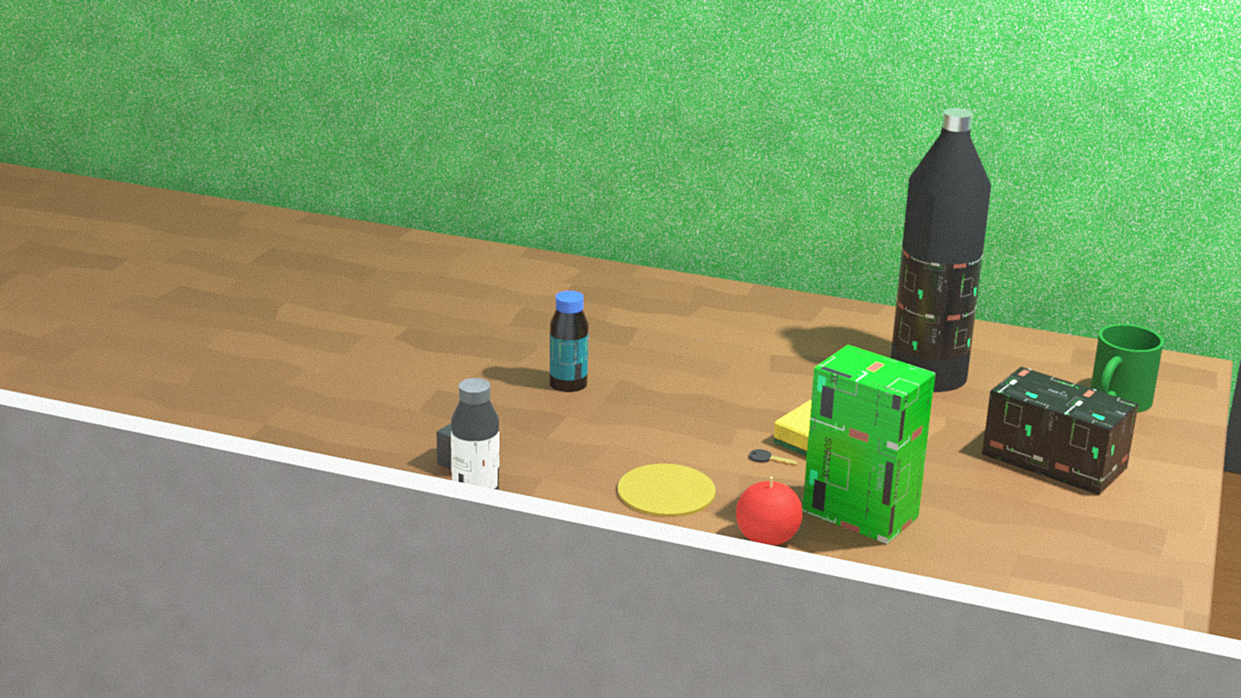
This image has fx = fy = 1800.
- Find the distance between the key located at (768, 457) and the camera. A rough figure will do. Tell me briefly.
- 1.9 m or so.
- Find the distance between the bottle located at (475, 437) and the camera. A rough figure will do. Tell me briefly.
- 1.7 m or so.
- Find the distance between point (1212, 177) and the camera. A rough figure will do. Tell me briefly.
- 2.1 m or so.
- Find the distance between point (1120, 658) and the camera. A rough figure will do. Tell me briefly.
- 1.2 m or so.
